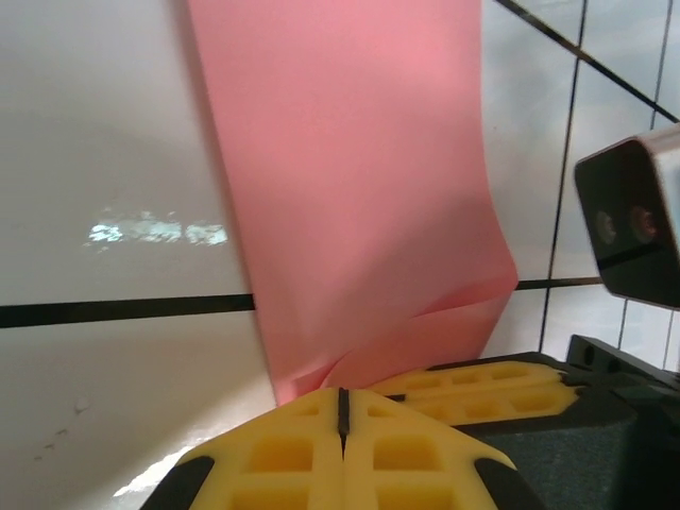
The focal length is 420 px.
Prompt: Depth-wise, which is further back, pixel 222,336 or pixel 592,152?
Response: pixel 592,152

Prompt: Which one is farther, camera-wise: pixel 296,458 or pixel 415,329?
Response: pixel 415,329

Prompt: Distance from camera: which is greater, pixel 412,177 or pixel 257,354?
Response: pixel 412,177

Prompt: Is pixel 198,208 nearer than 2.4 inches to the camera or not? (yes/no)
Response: no

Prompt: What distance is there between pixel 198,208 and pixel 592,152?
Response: 7.5 inches

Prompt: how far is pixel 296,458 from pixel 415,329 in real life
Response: 2.8 inches

